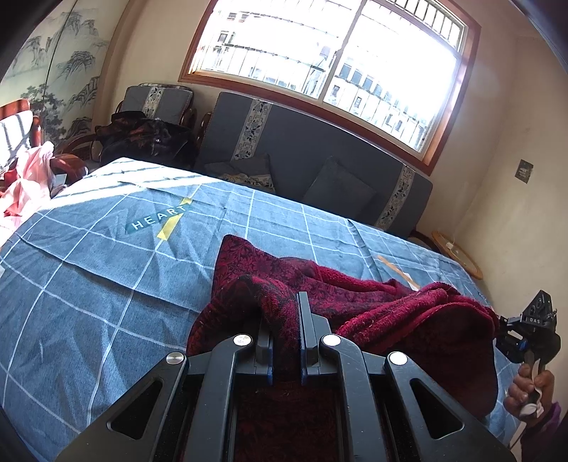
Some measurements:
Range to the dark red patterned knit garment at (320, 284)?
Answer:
29.5 cm.
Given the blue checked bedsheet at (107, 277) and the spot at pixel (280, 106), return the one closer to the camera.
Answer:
The blue checked bedsheet at (107, 277).
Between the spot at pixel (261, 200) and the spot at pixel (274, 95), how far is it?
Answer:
108.4 cm.
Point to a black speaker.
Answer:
Not in this picture.
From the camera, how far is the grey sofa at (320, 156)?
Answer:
122.5 cm.
